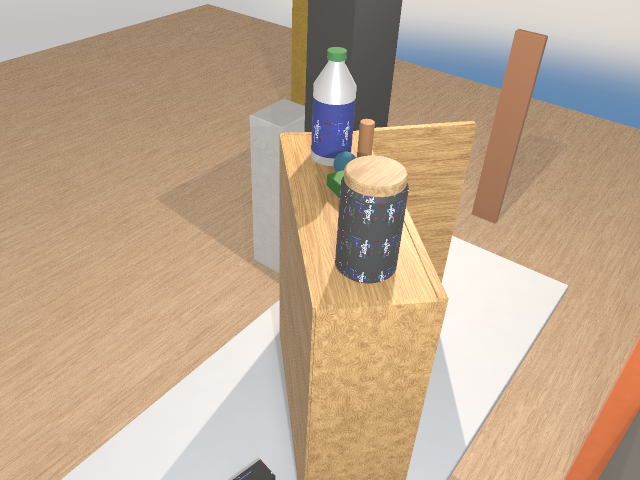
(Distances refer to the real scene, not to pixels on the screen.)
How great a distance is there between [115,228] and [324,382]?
101.45 inches

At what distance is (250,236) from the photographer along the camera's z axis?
3125mm

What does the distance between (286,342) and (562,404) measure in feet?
5.24

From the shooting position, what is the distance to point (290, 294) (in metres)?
1.04

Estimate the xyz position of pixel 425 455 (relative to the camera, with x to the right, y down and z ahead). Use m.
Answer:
(0.206, 0.421, 1.154)

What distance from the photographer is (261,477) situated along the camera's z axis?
106.7 cm

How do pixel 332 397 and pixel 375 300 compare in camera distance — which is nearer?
pixel 375 300

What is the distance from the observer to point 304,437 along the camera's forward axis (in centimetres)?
92.2

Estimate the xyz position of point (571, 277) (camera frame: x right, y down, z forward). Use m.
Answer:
(1.262, 0.188, 2.966)

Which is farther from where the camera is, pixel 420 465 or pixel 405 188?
pixel 420 465

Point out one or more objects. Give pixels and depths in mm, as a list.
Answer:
- bottle (333, 109): 942 mm
- jar (371, 218): 698 mm

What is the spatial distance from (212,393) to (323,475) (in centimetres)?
38.4

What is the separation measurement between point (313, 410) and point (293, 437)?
0.33 meters

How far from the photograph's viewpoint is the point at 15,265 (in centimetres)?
286.1

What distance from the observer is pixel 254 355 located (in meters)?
1.34

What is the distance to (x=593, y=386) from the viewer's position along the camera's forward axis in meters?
2.42

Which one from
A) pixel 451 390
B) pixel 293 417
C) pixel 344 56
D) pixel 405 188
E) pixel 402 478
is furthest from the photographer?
pixel 451 390

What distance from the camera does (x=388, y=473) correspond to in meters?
0.97
